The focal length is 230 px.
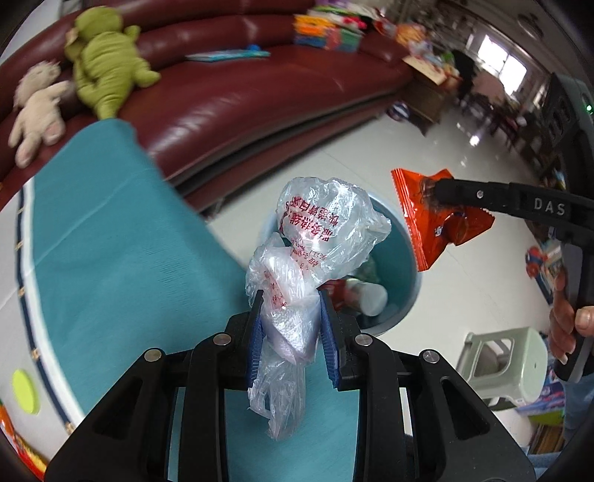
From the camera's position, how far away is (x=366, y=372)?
0.06m

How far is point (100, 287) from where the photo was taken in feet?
0.52

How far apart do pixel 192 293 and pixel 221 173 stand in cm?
49.6

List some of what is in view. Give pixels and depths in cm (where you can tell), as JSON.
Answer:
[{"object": "crumpled clear plastic bag", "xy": [319, 237]}, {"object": "blue bin", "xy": [404, 255], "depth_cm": 32.4}, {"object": "small yellow-green disc", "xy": [25, 390]}, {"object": "pale green stool", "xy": [509, 367]}, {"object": "table", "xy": [111, 237], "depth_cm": 18.3}, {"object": "wrapper", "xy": [435, 219], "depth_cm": 14.8}]

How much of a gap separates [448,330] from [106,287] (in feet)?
3.31

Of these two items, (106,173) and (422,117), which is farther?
(422,117)

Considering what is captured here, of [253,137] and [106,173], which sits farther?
[253,137]

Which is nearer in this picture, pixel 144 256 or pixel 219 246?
pixel 144 256

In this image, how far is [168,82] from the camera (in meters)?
0.49

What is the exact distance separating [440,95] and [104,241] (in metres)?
1.85

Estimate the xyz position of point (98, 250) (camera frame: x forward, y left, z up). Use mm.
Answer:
(174, 199, -9)

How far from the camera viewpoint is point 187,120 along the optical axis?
424 millimetres

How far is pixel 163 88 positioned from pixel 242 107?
10.47 inches

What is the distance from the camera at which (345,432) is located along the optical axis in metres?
0.13

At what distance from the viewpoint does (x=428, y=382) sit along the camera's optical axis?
0.05 metres

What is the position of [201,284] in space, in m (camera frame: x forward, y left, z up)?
(0.175, 0.073, -0.035)

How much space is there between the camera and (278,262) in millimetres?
111

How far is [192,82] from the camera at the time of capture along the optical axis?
49.2 cm
